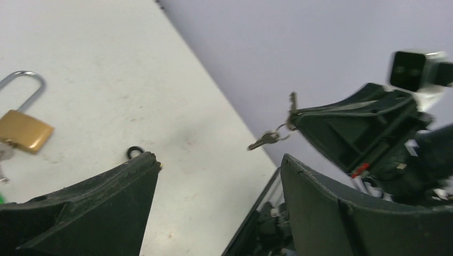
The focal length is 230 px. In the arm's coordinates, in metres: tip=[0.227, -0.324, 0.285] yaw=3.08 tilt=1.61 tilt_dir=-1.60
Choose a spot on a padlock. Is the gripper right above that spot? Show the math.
Padlock: pixel (25, 133)
Where the gripper would land: (86, 246)
Offset right in the image ~ -0.130 m
Offset up in the image ~ 0.114 m
Image right, in the arm's axes = (cos(yaw), sin(yaw)) = (cos(3.08), sin(3.08)) = (-0.998, 0.062)
Image up, in the arm's axes = (-sin(yaw), cos(yaw)) = (-0.062, -0.998)
Move = offset right * image right + offset up * image up = -0.130 * (-0.998, 0.062) + 0.114 * (-0.062, -0.998) = (0.123, -0.122) m
New position = tip + move = (0.227, -0.324) + (0.123, -0.122) = (0.350, -0.446) m
Length of the move = sqrt(0.123**2 + (-0.122)**2) = 0.173 m
Lined up (within 0.02 m)? 0.173 >= 0.02, so no
